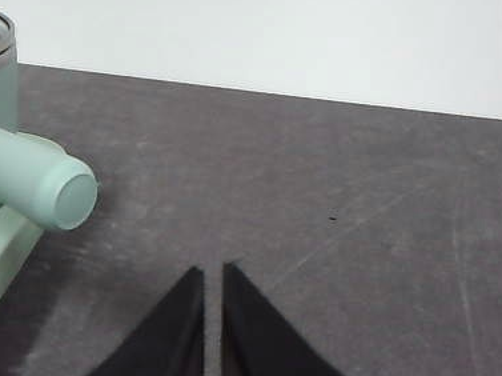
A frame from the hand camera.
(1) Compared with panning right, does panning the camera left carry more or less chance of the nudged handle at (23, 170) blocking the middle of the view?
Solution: More.
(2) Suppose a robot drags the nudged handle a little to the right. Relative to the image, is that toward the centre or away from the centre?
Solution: Toward the centre.
